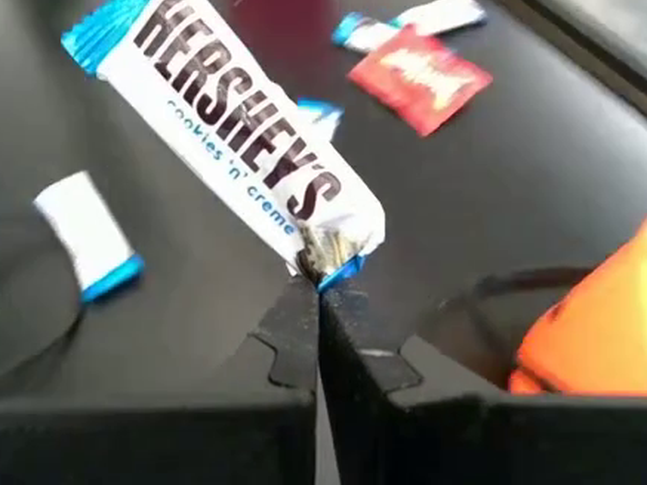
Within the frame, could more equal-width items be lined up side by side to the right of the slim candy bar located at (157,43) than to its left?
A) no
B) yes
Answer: B
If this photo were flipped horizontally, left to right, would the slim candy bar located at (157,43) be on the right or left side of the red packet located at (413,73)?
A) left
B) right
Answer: B
